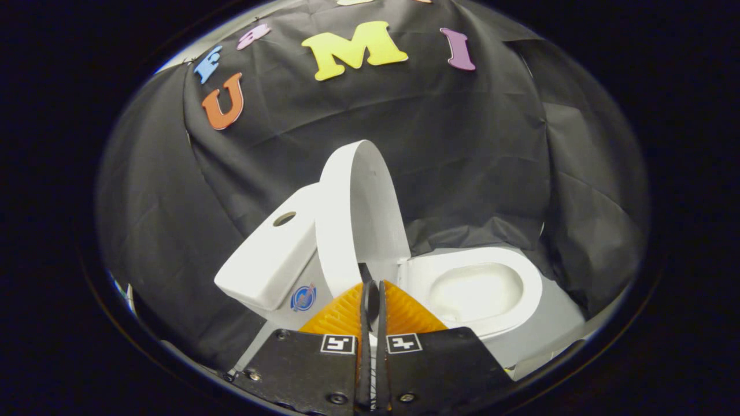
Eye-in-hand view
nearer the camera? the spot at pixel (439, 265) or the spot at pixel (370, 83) The spot at pixel (439, 265).
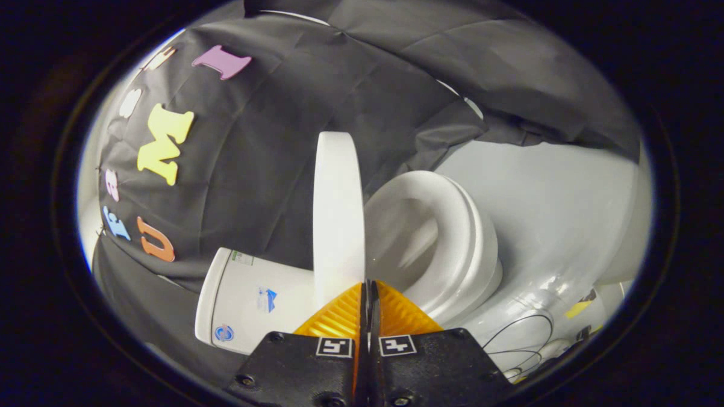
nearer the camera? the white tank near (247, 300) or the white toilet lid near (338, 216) The white toilet lid.
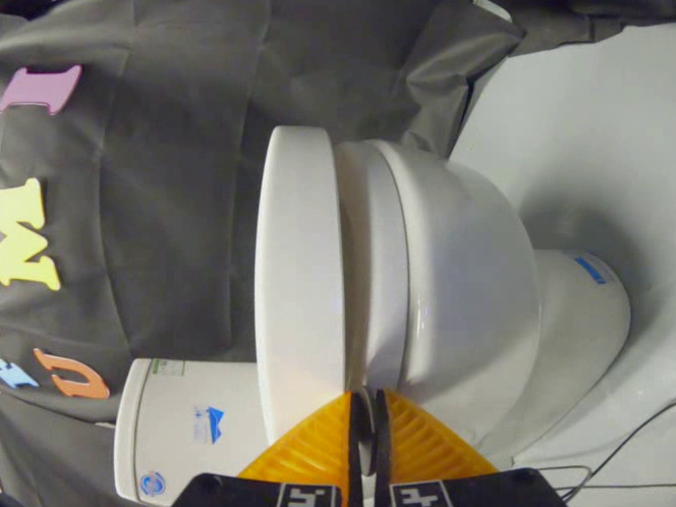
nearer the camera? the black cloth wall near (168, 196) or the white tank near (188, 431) The white tank.
